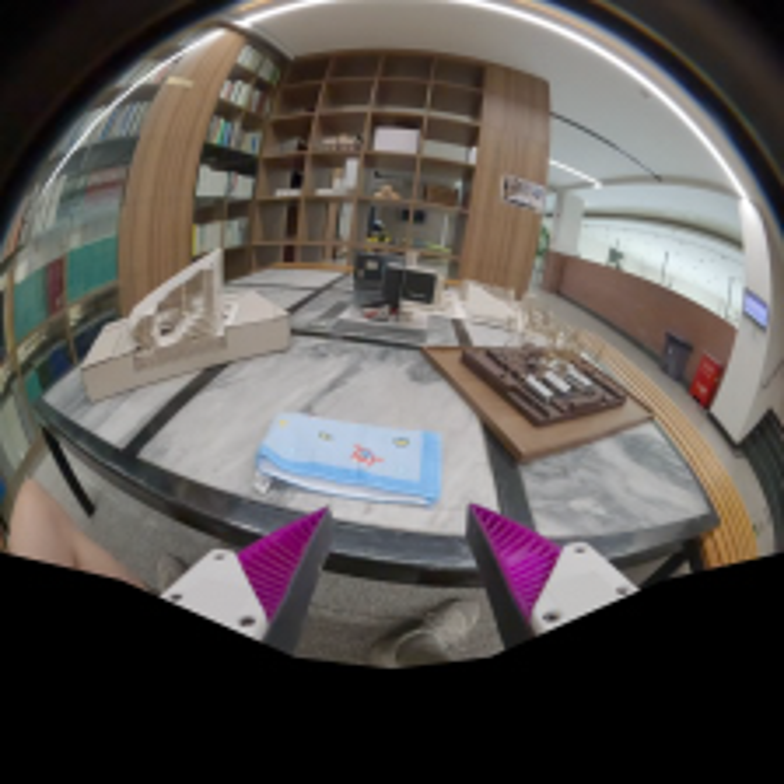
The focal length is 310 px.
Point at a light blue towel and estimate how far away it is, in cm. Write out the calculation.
Location: (323, 456)
Edges: (265, 447), (438, 471)
Apparent size = sqrt((438 - 265)^2 + (471 - 447)^2) = 175 px
Real size ≈ 23.8 cm
Depth = focal length * real size / apparent size = 310 * 23.8 / 175 = 42.2 cm
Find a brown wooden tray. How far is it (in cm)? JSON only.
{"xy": [526, 442], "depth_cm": 49.7}
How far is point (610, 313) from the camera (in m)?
4.700
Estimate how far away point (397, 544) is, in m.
0.314
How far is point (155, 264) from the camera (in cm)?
142.4
